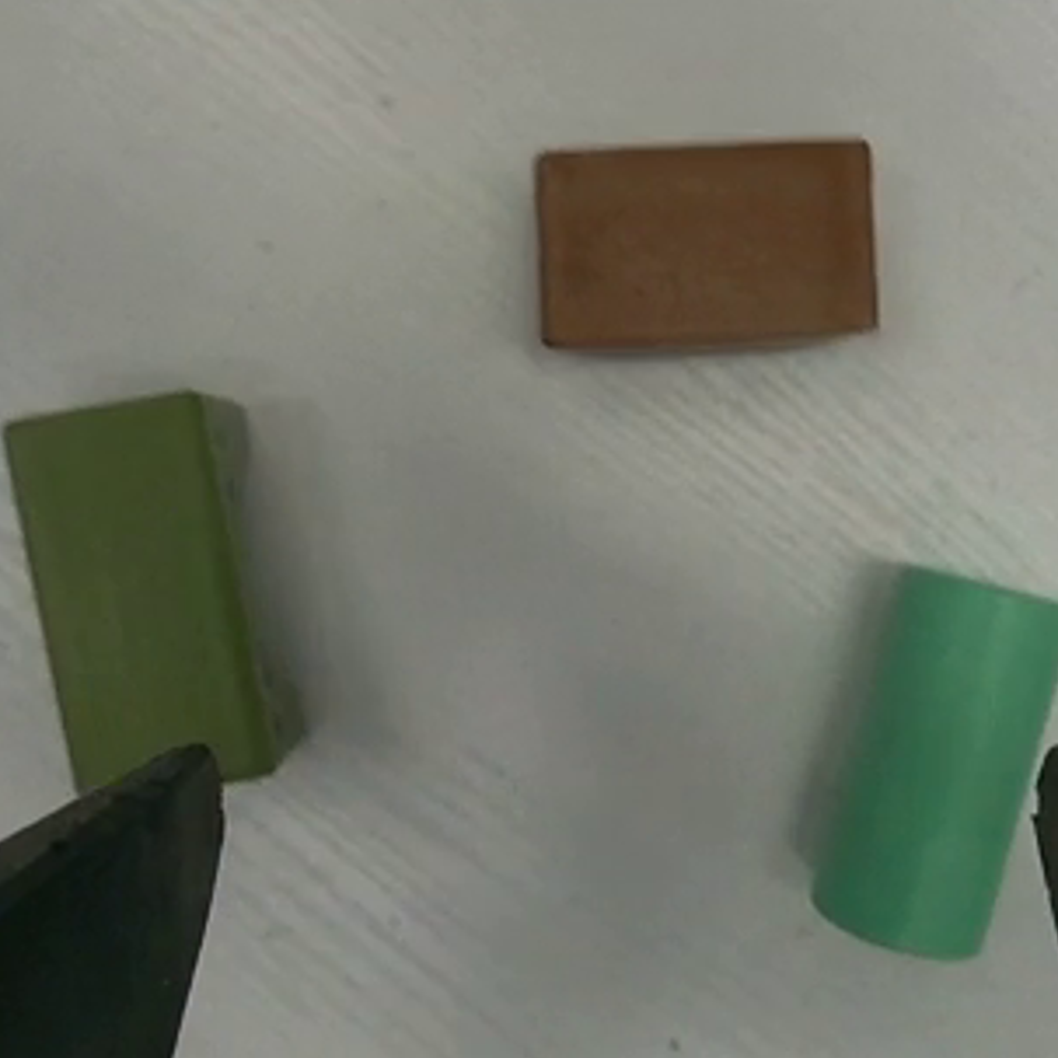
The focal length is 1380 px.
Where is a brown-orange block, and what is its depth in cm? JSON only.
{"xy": [707, 246], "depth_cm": 20.3}
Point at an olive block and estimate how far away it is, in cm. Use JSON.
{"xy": [148, 584], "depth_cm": 19.7}
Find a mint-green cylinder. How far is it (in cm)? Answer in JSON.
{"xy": [937, 759], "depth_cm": 20.6}
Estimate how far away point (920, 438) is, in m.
0.229
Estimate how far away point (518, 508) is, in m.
0.228
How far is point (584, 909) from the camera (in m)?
0.232
